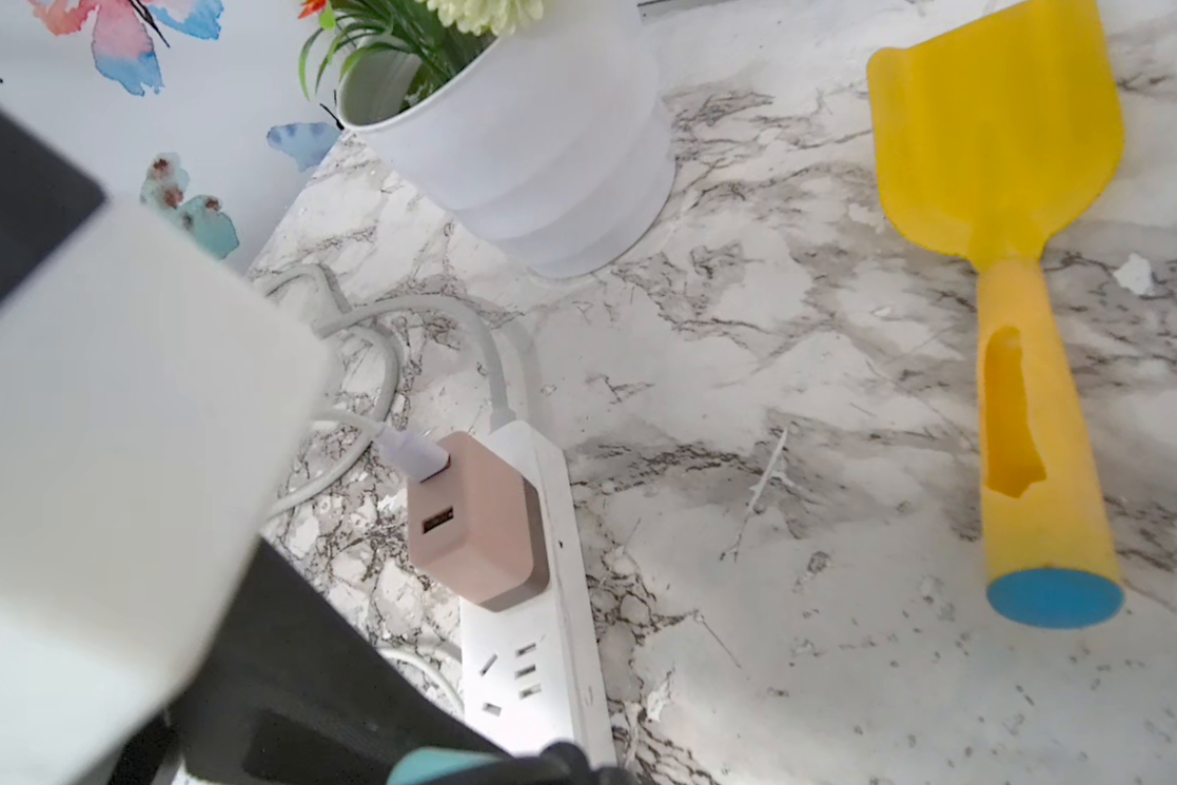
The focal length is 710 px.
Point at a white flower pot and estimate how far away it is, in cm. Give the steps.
Position in the image: (537, 148)
Endpoints: (423, 192), (658, 77)
Size in pixels = sqrt((658 - 423)^2 + (192 - 77)^2) = 262 px
Physical size: about 10.8 cm
Distance = focal length * physical size / size in pixels = 710 * 10.8 / 262 = 29.3 cm
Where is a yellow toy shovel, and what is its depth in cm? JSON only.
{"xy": [994, 104], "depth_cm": 24.1}
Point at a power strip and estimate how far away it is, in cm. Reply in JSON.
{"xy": [530, 648], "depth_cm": 23.2}
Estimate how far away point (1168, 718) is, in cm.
15.6
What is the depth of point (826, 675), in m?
0.200
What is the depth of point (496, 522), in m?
0.225
